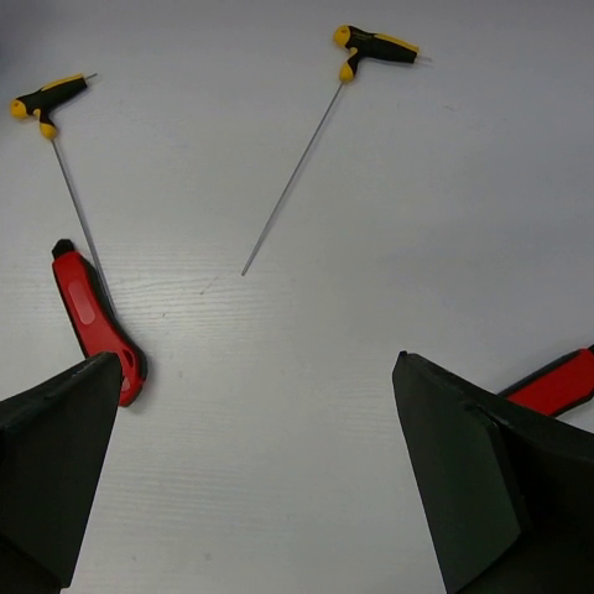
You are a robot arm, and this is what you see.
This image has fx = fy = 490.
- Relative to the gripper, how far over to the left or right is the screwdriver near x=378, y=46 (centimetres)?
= right by 10.6
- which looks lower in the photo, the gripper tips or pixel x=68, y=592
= pixel x=68, y=592
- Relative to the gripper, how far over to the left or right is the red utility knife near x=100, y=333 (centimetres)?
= left by 12.0
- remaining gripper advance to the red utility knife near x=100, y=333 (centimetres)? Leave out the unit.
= 14.2
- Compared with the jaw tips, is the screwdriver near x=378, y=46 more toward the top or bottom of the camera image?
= top
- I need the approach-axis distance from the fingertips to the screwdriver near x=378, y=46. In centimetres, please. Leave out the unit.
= 36.4
